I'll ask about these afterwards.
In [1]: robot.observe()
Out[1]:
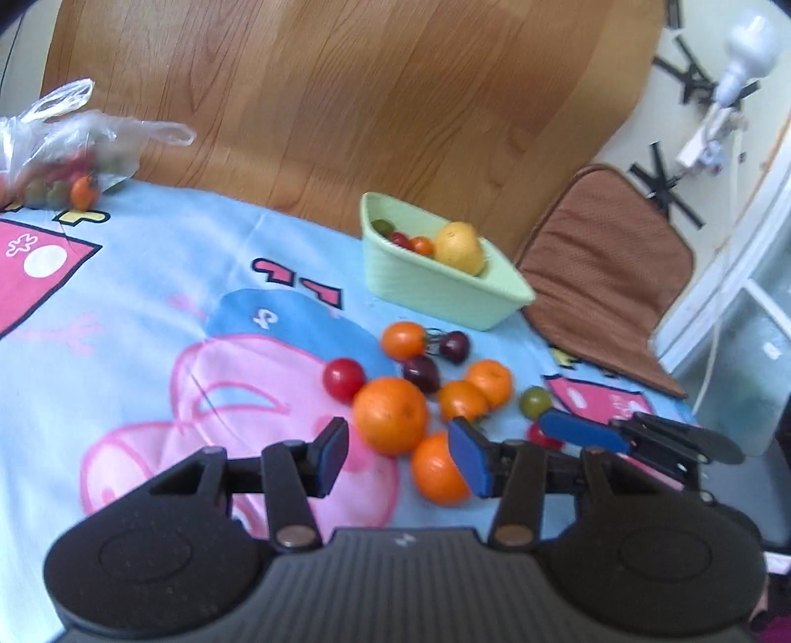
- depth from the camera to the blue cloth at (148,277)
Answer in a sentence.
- The camera's distance to the blue cloth at (148,277) comes out to 0.207 meters.
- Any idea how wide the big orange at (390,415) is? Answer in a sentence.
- The real width of the big orange at (390,415) is roughly 0.040 meters.
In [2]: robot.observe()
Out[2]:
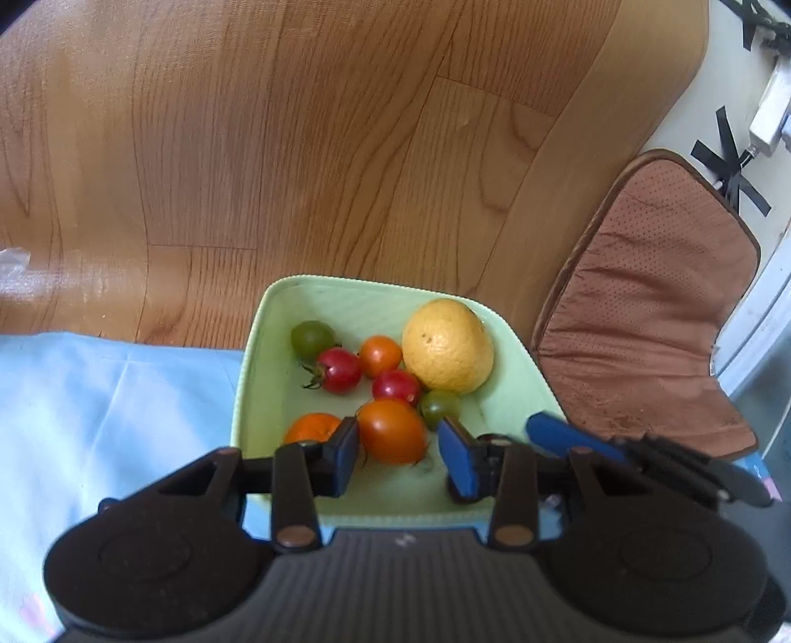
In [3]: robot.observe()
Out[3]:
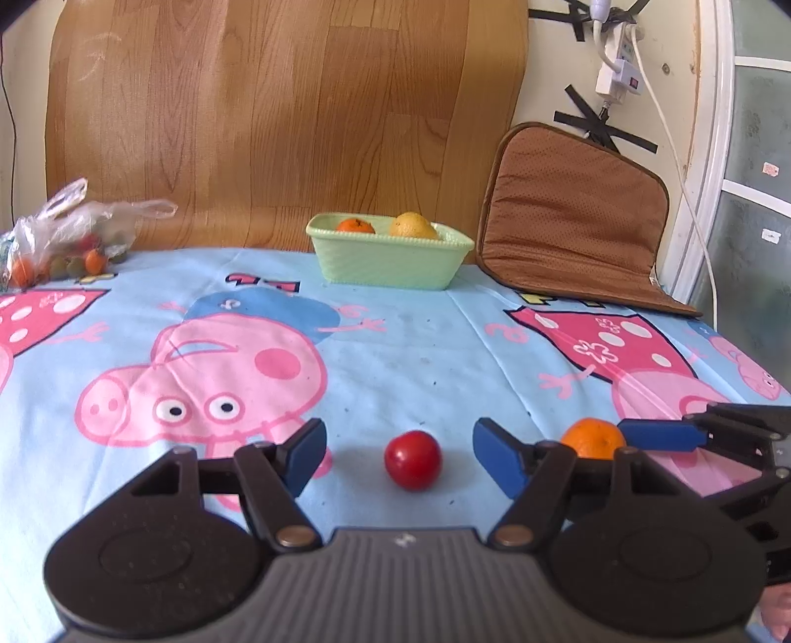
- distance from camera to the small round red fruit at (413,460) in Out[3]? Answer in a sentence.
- Measured from the camera, the small round red fruit at (413,460) in Out[3] is 0.146 meters away.
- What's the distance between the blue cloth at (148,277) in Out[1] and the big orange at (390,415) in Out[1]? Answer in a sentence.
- Measured point to point, the blue cloth at (148,277) in Out[1] and the big orange at (390,415) in Out[1] are 0.190 meters apart.
